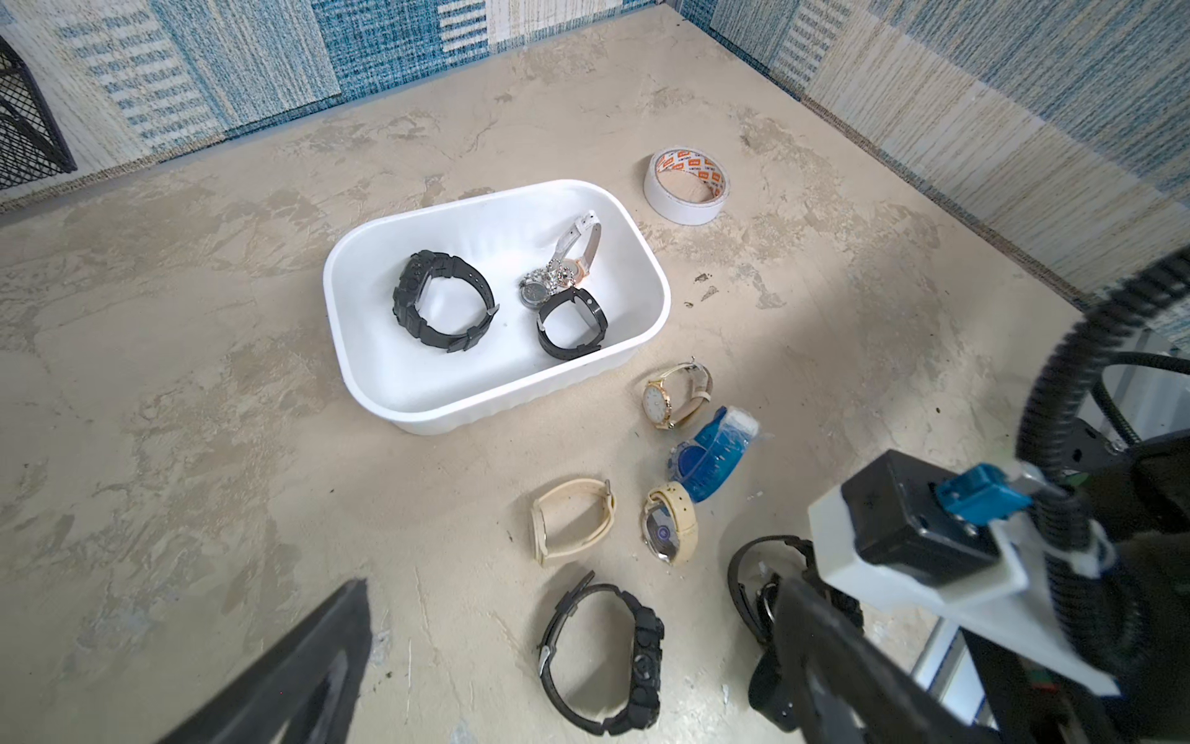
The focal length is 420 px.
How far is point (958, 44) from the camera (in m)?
0.465
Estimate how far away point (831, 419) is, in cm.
36.5
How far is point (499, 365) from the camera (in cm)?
34.7
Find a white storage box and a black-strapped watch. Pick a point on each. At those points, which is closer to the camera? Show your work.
White storage box: at (427, 389), depth ≈ 33.0 cm
Black-strapped watch: at (638, 717), depth ≈ 22.1 cm
Depths: 22.1 < 33.0
Closer: black-strapped watch
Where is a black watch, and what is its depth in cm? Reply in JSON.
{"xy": [576, 296], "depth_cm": 35.8}
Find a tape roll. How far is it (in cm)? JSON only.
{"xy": [675, 159], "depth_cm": 47.2}
